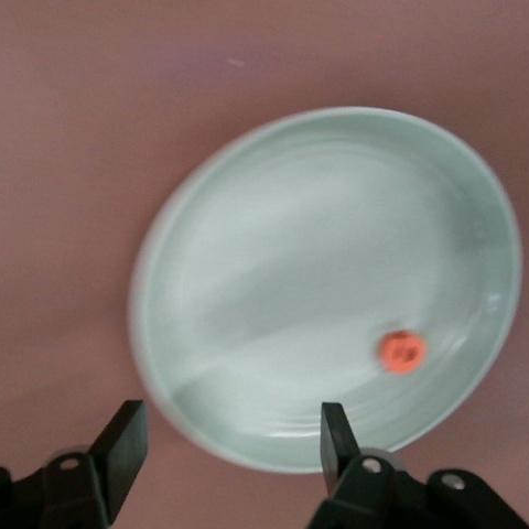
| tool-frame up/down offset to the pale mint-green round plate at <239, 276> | 4.8 cm up |
